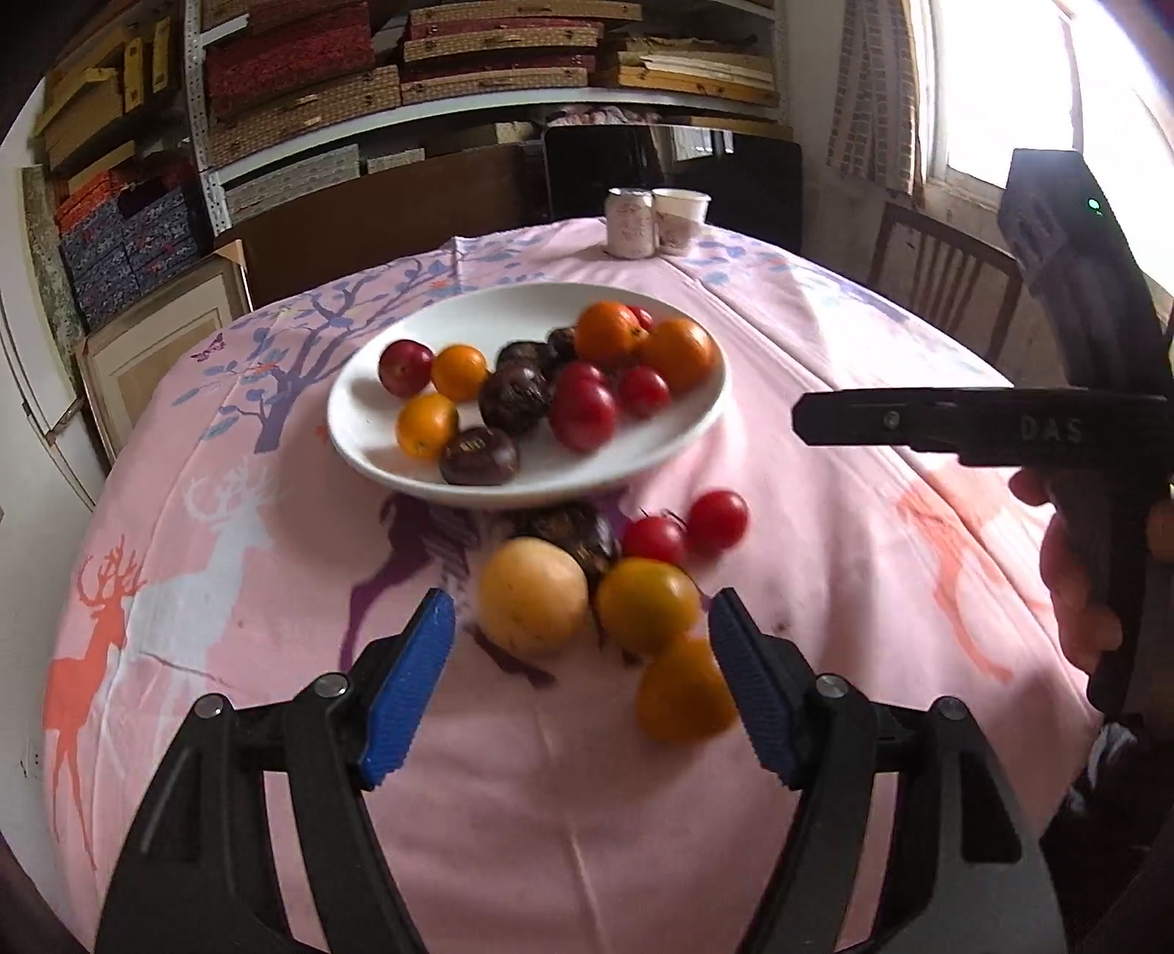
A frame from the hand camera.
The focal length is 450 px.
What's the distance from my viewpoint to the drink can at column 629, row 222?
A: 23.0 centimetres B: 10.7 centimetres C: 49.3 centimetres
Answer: C: 49.3 centimetres
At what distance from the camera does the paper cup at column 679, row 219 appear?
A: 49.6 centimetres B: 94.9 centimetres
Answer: A: 49.6 centimetres
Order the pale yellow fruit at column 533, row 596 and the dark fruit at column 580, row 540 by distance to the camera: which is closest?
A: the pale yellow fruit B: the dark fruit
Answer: A: the pale yellow fruit
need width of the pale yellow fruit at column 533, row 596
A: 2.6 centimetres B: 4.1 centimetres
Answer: B: 4.1 centimetres
